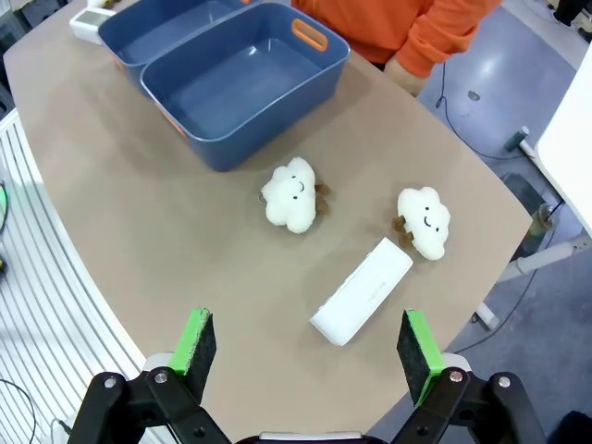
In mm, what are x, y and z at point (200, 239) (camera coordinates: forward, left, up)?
(444, 132, -15)

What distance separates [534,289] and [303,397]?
1.495m

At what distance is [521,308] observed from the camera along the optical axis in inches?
51.12

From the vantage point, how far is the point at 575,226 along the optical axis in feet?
4.792

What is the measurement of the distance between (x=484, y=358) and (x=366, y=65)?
1290 millimetres

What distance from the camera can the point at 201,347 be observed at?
0.375ft

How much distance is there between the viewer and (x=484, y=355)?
122.6cm

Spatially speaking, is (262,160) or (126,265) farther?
(262,160)

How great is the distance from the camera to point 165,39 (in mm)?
557

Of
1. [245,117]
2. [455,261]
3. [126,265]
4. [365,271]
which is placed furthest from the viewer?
[245,117]

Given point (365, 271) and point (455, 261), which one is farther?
point (455, 261)

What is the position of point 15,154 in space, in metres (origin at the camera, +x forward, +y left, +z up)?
(0.636, 0.737, 0.194)

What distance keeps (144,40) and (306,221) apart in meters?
0.509

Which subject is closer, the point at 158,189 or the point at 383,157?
the point at 158,189

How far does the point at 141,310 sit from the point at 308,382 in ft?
0.788

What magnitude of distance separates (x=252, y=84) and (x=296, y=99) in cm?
13.1

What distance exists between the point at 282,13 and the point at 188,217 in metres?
0.384

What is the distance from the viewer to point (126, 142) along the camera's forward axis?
487 mm

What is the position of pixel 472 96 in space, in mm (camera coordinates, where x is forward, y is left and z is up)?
(1726, -1063, 797)

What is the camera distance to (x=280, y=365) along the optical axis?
39.8cm

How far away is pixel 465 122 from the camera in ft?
5.402

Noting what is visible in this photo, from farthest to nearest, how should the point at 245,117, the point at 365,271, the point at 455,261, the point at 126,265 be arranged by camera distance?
the point at 245,117, the point at 455,261, the point at 126,265, the point at 365,271

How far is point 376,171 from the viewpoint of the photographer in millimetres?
491
